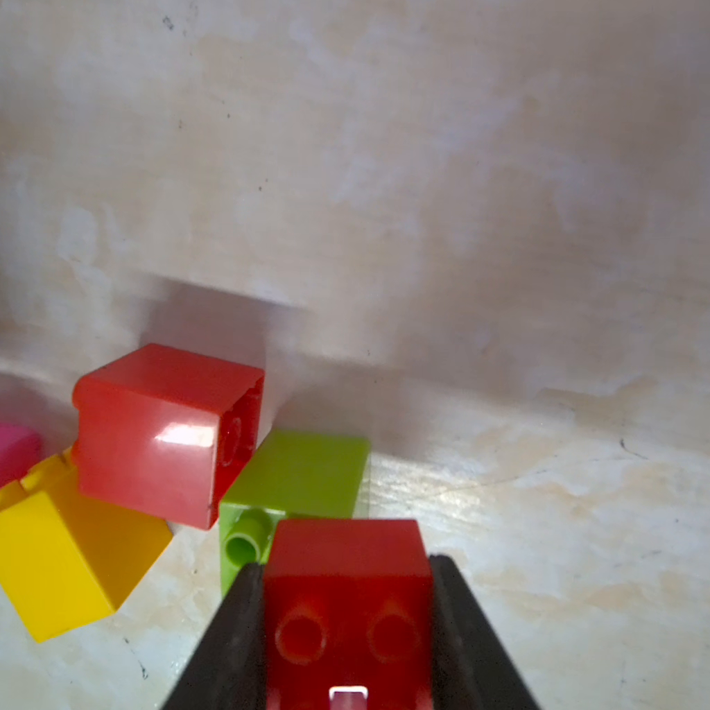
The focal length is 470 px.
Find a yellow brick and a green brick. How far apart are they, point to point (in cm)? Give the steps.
Yellow brick: pixel (68, 550), depth ≈ 13.1 cm
Green brick: pixel (304, 472), depth ≈ 12.3 cm
Gap across the image ≈ 7.0 cm
Depth gap = 13.1 - 12.3 = 0.8 cm
Distance = √(gap across the image² + depth gap²) = √(7.0² + 0.8²) = 7.0 cm
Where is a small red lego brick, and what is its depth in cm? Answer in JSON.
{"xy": [169, 405], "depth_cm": 11.6}
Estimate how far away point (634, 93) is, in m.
0.11
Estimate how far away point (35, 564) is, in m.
0.13
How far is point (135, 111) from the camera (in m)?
0.14
